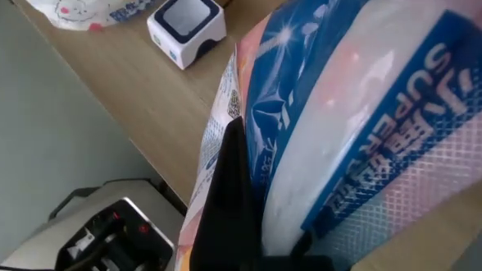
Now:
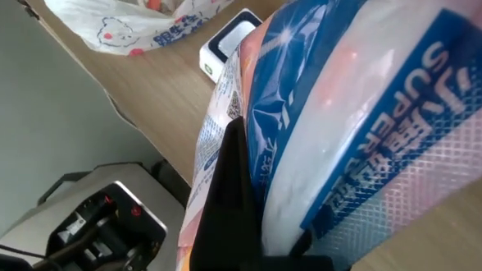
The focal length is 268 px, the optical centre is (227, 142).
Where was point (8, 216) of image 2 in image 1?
[2, 202]
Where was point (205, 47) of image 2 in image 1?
[152, 18]
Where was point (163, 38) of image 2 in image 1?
[119, 13]
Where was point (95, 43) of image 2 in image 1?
[55, 18]
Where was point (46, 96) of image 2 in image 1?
[42, 90]
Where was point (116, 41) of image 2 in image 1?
[73, 15]
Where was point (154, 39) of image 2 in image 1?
[110, 14]
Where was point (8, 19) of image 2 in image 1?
[11, 19]
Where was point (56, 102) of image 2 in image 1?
[51, 95]
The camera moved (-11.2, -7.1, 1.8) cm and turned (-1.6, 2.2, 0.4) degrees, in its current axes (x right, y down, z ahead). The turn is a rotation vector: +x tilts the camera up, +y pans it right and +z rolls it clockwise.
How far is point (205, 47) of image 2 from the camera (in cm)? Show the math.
Match in image 1: (152, 18)
Lens distortion: small
Corrected for the turn = (152, 18) rotated by (1.6, -2.2, -0.4) degrees = (139, 8)
Disparity in x = 139 - 205 = -66 px
Pixels from centre = 139 - 227 = -88 px
Depth = (focal length × move right - pixels from centre × move ahead) / disparity = (268 × (-11.2) - (-88) × 1.8) / (-66) = (-3001.6 - (-158.4)) / (-66) = -2843.2 / (-66) = 43.1 cm
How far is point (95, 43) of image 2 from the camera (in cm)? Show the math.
Match in image 1: (55, 18)
Lens distortion: small
Corrected for the turn = (55, 18) rotated by (1.6, -2.2, -0.4) degrees = (37, 7)
Disparity in x = 37 - 95 = -58 px
Pixels from centre = 37 - 227 = -190 px
Depth = (focal length × move right - pixels from centre × move ahead) / disparity = (268 × (-11.2) - (-190) × 1.8) / (-58) = (-3001.6 - (-342)) / (-58) = -2659.6 / (-58) = 45.9 cm
